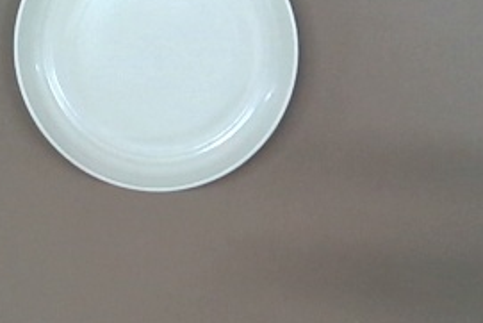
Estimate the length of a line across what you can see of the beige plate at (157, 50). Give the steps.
True span ≈ 19.8 cm
Opposite edges: (15, 49), (298, 49)
Apparent span = 298 - 15 = 283 px
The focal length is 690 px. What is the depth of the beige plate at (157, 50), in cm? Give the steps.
Depth = focal length · true span / apparent span = 690 · 19.8 / 283 = 48.3 cm
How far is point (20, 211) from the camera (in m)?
0.537
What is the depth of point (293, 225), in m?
0.540
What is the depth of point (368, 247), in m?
0.545
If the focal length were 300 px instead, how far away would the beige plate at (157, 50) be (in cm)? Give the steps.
Depth = focal length · true span / apparent span = 300 · 19.8 / 283 = 21.0 cm
